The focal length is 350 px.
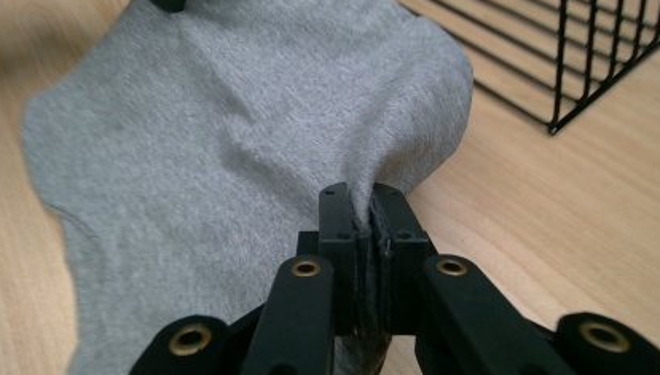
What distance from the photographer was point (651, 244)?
0.550 feet

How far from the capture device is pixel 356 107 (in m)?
0.155

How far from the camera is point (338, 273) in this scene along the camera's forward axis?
0.251 ft

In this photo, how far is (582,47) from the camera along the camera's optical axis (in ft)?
0.855

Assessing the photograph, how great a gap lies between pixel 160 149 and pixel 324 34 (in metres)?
0.112

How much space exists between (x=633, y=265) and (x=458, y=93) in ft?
0.406

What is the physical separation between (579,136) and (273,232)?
0.634ft

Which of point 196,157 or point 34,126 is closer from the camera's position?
point 196,157

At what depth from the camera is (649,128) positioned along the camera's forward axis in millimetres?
212

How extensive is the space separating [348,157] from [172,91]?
5.43 inches

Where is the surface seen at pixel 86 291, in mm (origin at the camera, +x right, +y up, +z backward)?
(-111, -47, -157)

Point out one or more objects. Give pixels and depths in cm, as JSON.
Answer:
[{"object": "fabric", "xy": [255, 149], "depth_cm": 16.5}]

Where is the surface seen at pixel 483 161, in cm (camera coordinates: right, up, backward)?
(8.9, 1.5, -19.9)

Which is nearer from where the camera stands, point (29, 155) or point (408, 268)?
point (408, 268)

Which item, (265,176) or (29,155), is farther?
(29,155)

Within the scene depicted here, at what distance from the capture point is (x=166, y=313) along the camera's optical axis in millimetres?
140

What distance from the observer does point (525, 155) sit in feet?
0.661

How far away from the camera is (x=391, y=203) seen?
0.303 ft
